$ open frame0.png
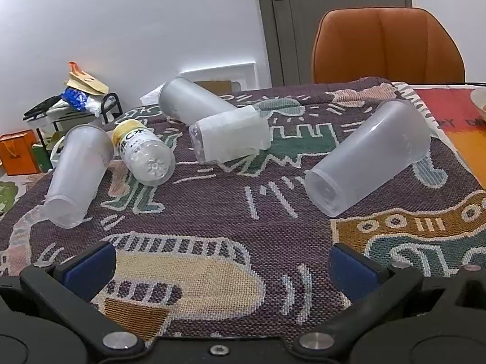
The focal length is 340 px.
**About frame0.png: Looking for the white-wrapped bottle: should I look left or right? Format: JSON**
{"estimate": "left"}

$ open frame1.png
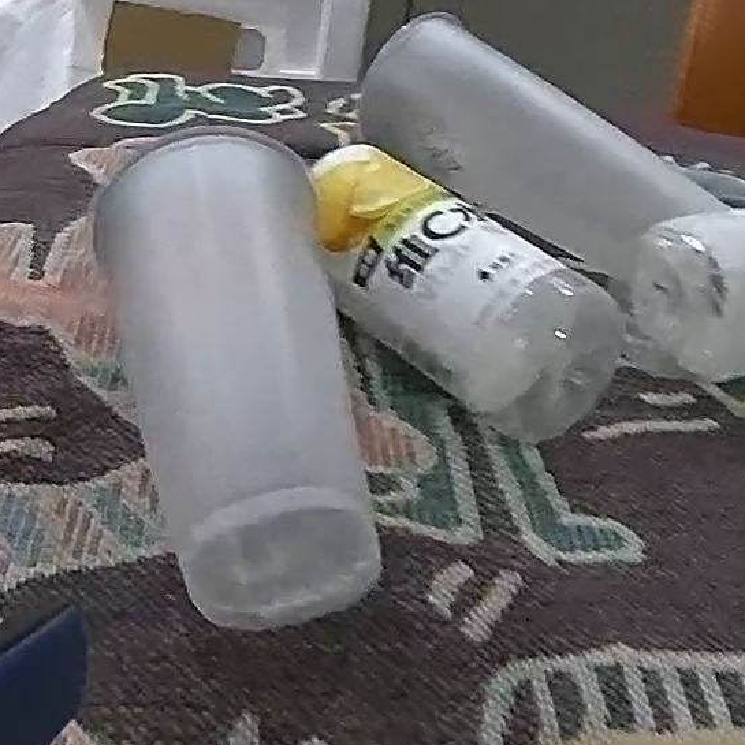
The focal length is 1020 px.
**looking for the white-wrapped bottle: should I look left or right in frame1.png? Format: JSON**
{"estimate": "right"}

